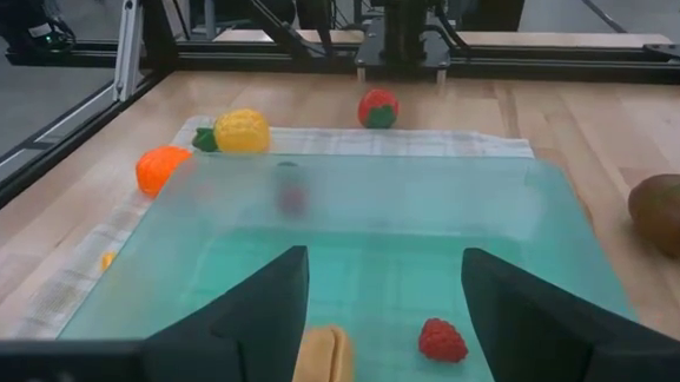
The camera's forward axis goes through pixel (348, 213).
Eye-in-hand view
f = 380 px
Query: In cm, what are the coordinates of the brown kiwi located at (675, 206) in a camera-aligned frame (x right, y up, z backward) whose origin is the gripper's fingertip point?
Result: (21.6, 2.2, -15.0)
